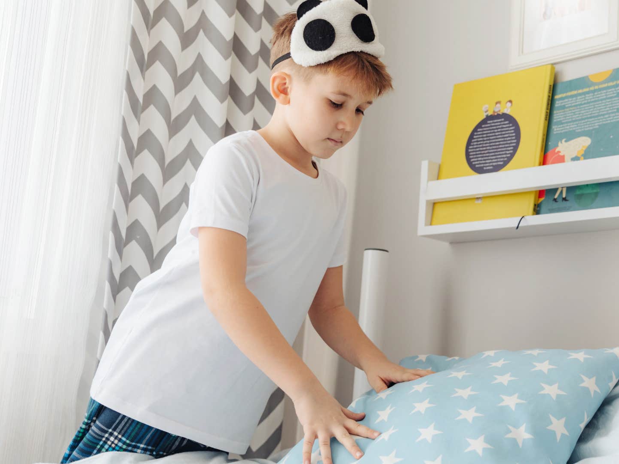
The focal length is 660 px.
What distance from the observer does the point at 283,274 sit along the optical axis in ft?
3.32

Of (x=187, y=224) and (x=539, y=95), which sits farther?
(x=539, y=95)

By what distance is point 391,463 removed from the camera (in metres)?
0.70

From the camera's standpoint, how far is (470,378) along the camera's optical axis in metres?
0.84

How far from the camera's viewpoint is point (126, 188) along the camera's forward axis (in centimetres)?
139

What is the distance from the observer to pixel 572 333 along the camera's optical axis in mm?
1355

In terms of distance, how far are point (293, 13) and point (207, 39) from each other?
50 centimetres

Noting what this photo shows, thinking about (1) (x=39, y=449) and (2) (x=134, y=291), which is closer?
(2) (x=134, y=291)

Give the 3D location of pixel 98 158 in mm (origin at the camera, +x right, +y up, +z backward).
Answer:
(-433, 150, -1358)

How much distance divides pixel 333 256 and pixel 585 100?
2.12ft

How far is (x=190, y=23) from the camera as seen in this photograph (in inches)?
60.6

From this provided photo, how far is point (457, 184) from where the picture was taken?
146cm

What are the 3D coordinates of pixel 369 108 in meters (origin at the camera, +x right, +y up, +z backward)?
(0.17, 0.35, -1.87)

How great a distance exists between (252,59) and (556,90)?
70cm

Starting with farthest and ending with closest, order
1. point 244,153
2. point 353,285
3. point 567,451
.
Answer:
point 353,285, point 244,153, point 567,451

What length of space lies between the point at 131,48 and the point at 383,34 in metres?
0.75

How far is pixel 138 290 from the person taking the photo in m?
1.03

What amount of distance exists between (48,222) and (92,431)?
461mm

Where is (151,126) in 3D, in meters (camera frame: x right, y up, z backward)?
(-0.35, 0.23, -1.45)

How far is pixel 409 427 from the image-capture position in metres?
0.75

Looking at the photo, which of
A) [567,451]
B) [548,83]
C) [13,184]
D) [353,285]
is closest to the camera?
[567,451]

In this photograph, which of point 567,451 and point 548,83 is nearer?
point 567,451

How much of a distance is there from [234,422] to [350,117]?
19.6 inches
